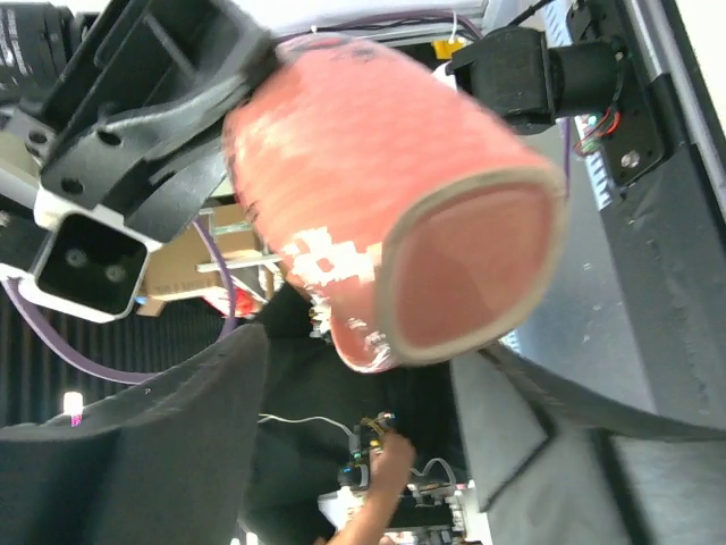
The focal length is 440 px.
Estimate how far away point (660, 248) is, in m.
0.38
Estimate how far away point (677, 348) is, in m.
0.38
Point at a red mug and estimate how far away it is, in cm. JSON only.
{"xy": [394, 193], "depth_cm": 8.0}
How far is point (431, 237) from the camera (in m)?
0.08
